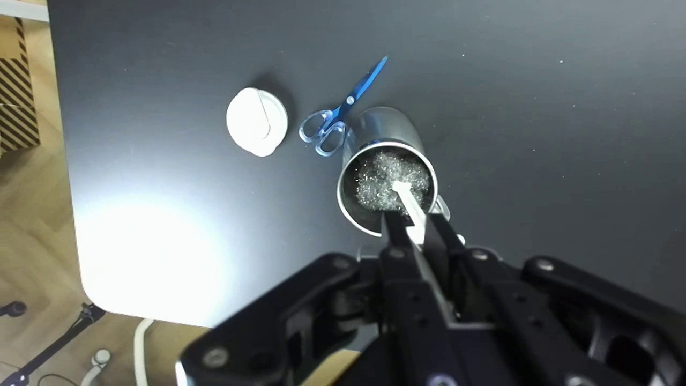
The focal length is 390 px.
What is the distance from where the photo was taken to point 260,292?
655mm

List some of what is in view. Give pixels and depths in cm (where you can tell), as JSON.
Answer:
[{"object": "white round disc", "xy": [258, 119], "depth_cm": 55.0}, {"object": "thin white stick", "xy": [412, 200]}]

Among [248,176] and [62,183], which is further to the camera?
[62,183]

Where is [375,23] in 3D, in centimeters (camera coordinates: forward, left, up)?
(51.0, -4.0, 22.3)

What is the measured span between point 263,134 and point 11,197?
155.7cm

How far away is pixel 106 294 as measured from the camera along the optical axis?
692 millimetres

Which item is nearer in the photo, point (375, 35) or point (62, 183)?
point (375, 35)

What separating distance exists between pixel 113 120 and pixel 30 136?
3.798ft

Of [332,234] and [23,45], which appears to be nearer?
[332,234]

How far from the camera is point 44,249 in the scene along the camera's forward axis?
5.268 feet

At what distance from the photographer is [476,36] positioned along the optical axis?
50.1cm

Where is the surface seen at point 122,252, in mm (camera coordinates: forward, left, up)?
(663, 375, -97)

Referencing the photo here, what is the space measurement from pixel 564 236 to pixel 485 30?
31.1 centimetres

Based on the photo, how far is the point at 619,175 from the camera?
1.755 ft

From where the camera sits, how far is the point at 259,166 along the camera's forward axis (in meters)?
0.588

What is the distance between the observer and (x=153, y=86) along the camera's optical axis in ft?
1.872

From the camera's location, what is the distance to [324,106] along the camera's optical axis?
55.1cm

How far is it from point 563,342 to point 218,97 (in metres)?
0.561
